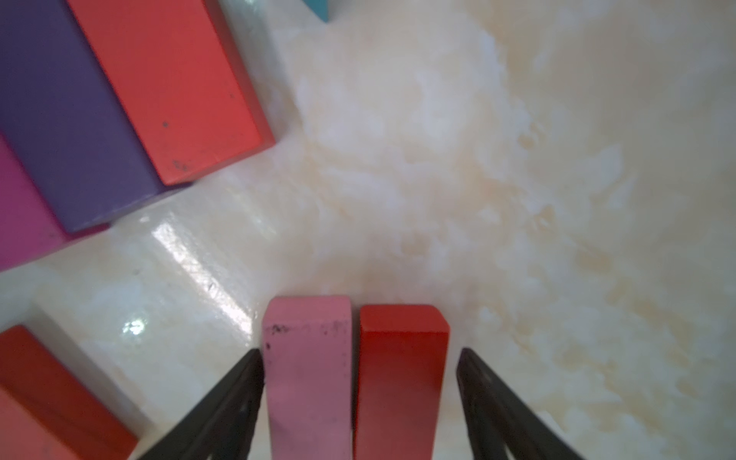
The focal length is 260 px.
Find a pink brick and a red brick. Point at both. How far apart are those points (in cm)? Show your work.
Pink brick: at (308, 379), depth ~ 8.4 cm
Red brick: at (402, 379), depth ~ 8.7 cm
Offset across the image ~ 3.1 cm
Depth offset = 8.7 - 8.4 = 0.3 cm
Distance = sqrt(offset across the image**2 + depth offset**2) = sqrt(3.1**2 + 0.3**2) = 3.1 cm
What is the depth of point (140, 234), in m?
0.09
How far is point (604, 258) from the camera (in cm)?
10.3
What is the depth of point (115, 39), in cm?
6.2
